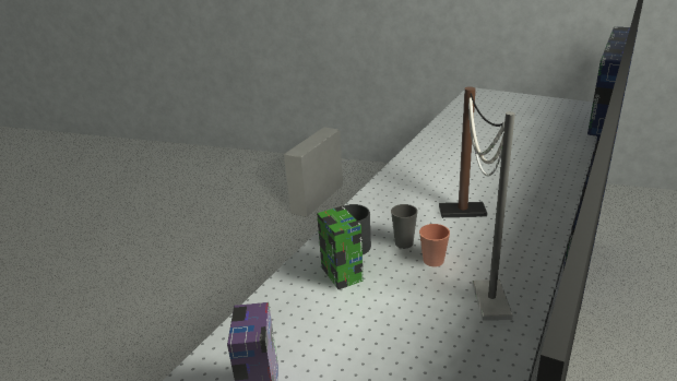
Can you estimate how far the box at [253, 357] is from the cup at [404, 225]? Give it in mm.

545 mm

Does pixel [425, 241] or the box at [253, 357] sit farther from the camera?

Pixel [425, 241]

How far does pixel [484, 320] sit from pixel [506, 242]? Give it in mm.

304 mm

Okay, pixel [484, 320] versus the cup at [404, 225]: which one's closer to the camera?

Pixel [484, 320]

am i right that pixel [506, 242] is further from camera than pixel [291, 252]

No

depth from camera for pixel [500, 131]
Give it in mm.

1000 mm

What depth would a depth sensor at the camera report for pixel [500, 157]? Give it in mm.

1019 mm

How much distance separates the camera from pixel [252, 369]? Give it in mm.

900 mm

